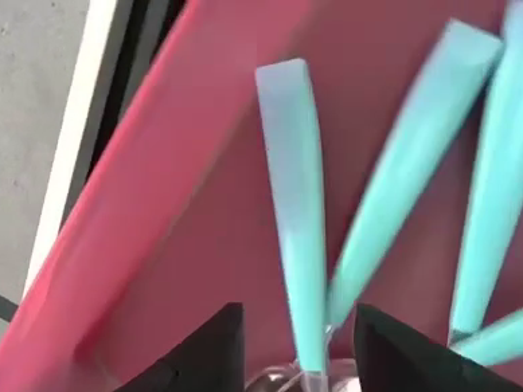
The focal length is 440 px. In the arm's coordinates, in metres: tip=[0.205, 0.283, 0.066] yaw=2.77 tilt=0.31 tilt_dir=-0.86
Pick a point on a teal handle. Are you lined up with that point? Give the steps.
Teal handle: at (292, 202)
Spot straight below the gripper: (328, 269)
Error right in the image ≈ -0.013 m
Error up in the image ≈ 0.025 m
Image right, in the arm's axes = (cos(yaw), sin(yaw)) = (cos(2.77), sin(2.77)) = (-0.932, 0.363)
Image up, in the arm's axes = (-sin(yaw), cos(yaw)) = (-0.363, -0.932)
Move = error right × image right + error up × image up = -0.013 × (-0.932, 0.363) + 0.025 × (-0.363, -0.932) = (0.003, -0.028) m
Goal = tip + move = (0.205, 0.283) + (0.003, -0.028) = (0.208, 0.255) m
Length of the move = √(0.003² + (-0.028)²) = 0.028 m
Lined up (within 0.02 m)? 0.028 ≥ 0.02, so no
